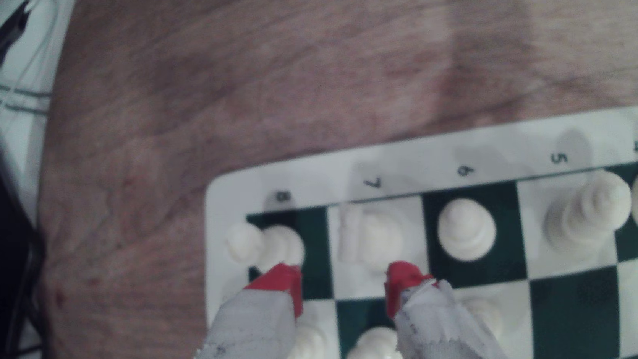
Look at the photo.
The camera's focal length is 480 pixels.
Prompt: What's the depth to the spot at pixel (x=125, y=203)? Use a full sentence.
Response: The spot at pixel (x=125, y=203) has a depth from the camera of 23.4 centimetres.

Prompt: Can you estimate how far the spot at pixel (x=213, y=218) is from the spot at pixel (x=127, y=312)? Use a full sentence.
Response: The spot at pixel (x=213, y=218) lies at a distance from the spot at pixel (x=127, y=312) of about 7.5 centimetres.

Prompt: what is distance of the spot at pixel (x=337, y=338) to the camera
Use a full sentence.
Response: The camera is separated from the spot at pixel (x=337, y=338) by 17.7 centimetres.

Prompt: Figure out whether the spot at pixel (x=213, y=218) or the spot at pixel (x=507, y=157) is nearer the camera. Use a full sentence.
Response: In the depth comparison of the spot at pixel (x=507, y=157) and the spot at pixel (x=213, y=218), the closer one is the spot at pixel (x=507, y=157).

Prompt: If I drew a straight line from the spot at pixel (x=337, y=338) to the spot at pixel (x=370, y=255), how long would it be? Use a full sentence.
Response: As the crow flies, the spot at pixel (x=337, y=338) to the spot at pixel (x=370, y=255) is 3.6 centimetres.

